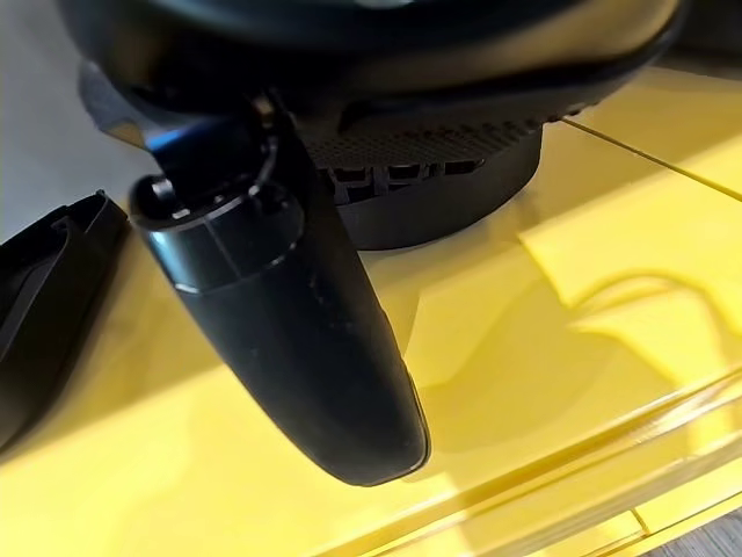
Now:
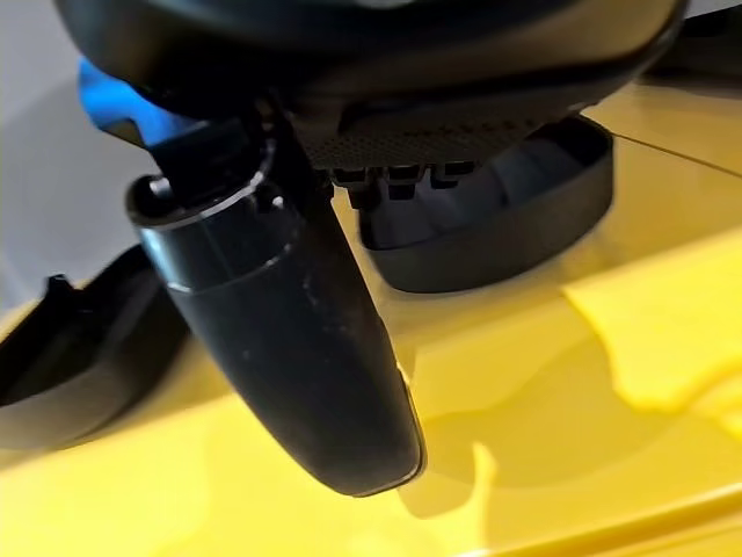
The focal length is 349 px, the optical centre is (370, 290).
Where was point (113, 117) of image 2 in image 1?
on the gripper
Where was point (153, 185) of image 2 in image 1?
on the gripper
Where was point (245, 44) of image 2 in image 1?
on the gripper
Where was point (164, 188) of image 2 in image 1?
on the gripper
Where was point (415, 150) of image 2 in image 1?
on the gripper
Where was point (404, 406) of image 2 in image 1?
on the gripper
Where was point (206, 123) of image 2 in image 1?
on the gripper
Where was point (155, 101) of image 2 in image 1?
on the gripper
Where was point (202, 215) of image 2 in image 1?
on the gripper
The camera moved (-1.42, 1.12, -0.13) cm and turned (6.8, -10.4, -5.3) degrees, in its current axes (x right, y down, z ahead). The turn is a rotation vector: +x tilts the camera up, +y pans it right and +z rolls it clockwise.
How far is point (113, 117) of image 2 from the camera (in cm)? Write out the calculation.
Match in image 1: it moves with the camera, so can't triangulate
Estimated depth ≈ 5.8 cm
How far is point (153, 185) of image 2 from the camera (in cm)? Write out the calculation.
Match in image 1: it moves with the camera, so can't triangulate
Estimated depth ≈ 6.1 cm
